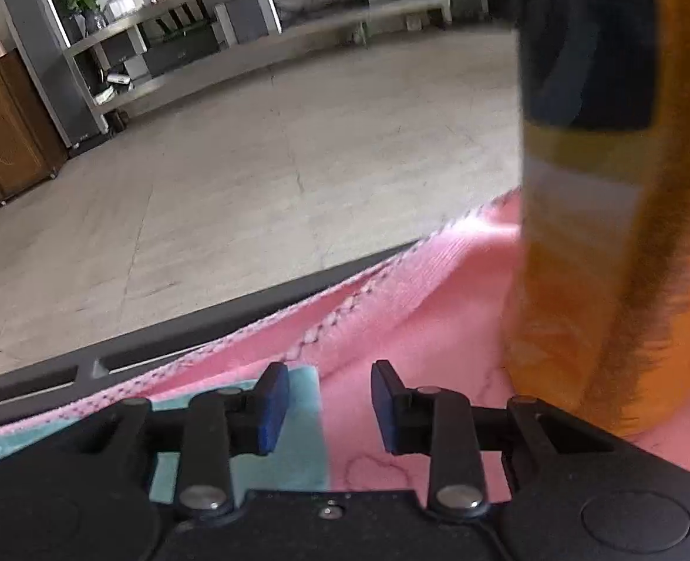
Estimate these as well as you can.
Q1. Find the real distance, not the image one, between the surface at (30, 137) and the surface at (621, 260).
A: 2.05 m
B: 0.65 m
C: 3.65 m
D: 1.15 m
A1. A

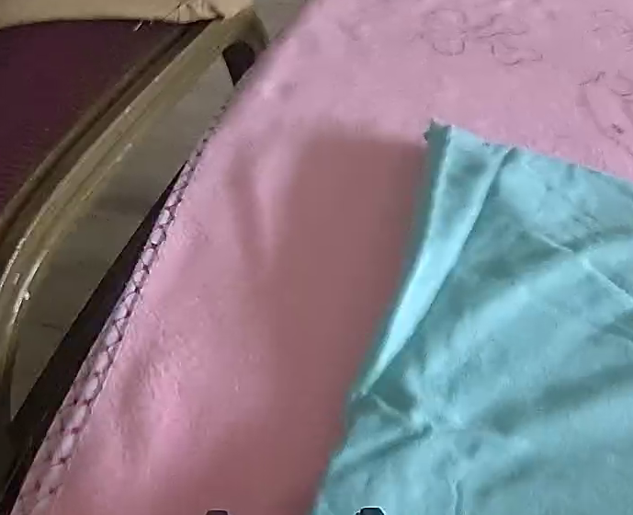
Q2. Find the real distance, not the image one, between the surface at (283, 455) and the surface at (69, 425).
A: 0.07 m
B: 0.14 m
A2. A

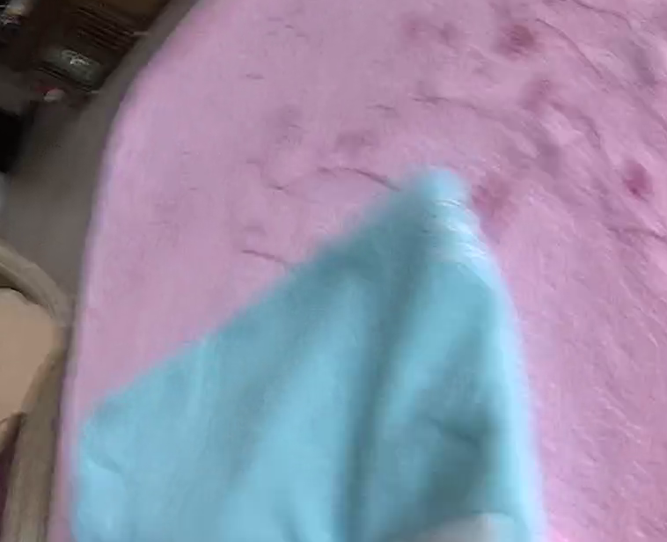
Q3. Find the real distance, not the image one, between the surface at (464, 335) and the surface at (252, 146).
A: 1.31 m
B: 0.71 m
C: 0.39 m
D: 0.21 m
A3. D

